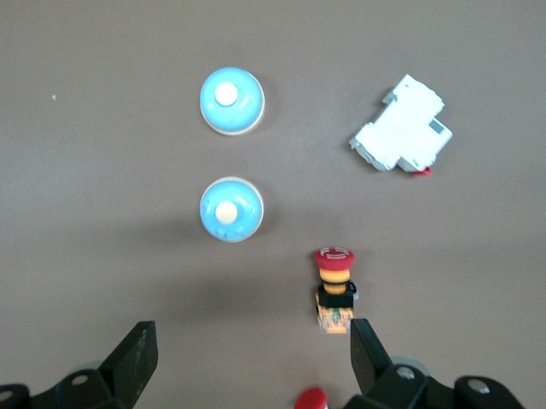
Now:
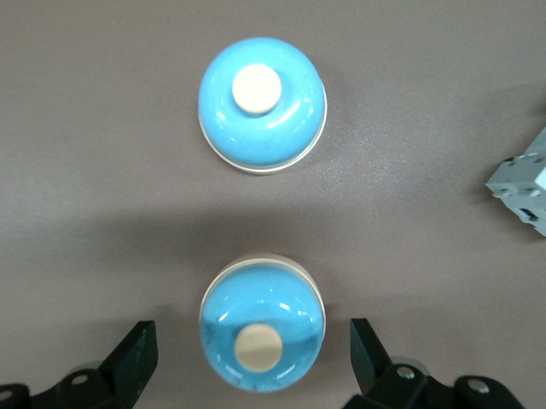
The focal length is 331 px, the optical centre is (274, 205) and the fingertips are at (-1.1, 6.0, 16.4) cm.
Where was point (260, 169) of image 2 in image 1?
[230, 133]
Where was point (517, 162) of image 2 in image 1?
[361, 130]
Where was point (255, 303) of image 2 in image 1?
[226, 195]
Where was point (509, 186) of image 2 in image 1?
[357, 142]
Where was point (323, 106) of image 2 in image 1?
[261, 100]
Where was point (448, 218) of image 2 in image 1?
[329, 159]
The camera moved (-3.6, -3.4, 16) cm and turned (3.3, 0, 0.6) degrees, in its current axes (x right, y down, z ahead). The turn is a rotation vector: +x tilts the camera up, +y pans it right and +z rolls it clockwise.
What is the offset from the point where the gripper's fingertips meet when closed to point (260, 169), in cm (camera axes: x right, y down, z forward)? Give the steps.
Match in image 1: (230, 133)
Lens distortion: small
Without the rotation = (230, 133) rotated by (-3.3, 0, -0.6) degrees = (230, 153)
Disparity in x = 230 − 260 = -30 px
Pixels from centre = 230 − 274 = -44 px
Depth = (focal length × move right − pixels from centre × move ahead) / disparity = (331 × (-3.6) − (-44) × 16) / (-30) = (-1191.6 − (-704)) / (-30) = -487.6 / (-30) = 16.3 cm
Right of the camera = (x − centre x) × depth / focal length = (260 − 274) × 16.3 / 331 = -0.7 cm
Down from the camera = (y − centre y) × depth / focal length = (169 − 205) × 16.3 / 331 = -1.8 cm
From the fingertips = (right, down, depth) − fingertips = (-0.7, -1.8, 16.3) − (-1.1, 6.0, 16.4) = (0.4, -7.8, -0.1) cm
If I closed now, would that point be between the fingertips? no
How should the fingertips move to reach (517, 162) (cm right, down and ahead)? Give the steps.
Match in image 1: (361, 130)
Lens distortion: small
Without the rotation = (361, 130) rotated by (-3.3, 0, -0.6) degrees = (359, 149)
Disparity in x = 359 − 517 = -158 px
Pixels from centre = 359 − 274 = 85 px
Depth = (focal length × move right − pixels from centre × move ahead) / disparity = (331 × (-3.6) − 85 × 16) / (-158) = (-1191.6 − 1360) / (-158) = -2551.6 / (-158) = 16.1 cm
Right of the camera = (x − centre x) × depth / focal length = (517 − 274) × 16.1 / 331 = 11.8 cm
Down from the camera = (y − centre y) × depth / focal length = (162 − 205) × 16.1 / 331 = -2.1 cm
From the fingertips = (right, down, depth) − fingertips = (11.8, -2.1, 16.1) − (-1.1, 6.0, 16.4) = (12.9, -8.1, -0.3) cm
If I closed now, would that point be between the fingertips? no
